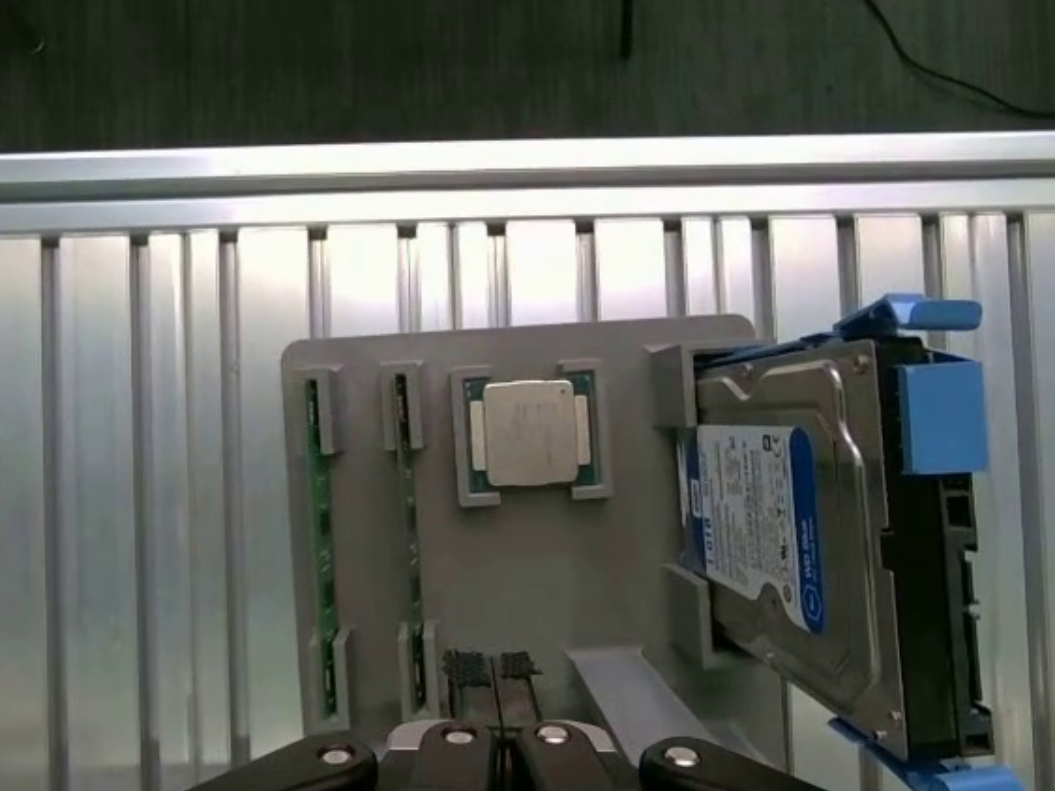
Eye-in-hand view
Relative to the square silver processor at pixel (527, 413), where is the hard drive at pixel (832, 540) along the camera's left/right, up/down and forward/back axes? In centimeters, please. Positive means left and down and forward. Answer in JSON. -> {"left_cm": -7.1, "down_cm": 3.2, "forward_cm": -11.1}
Would the robot find the square silver processor too wide for its fingers, which open to 2 cm? Answer in JSON. -> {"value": true}
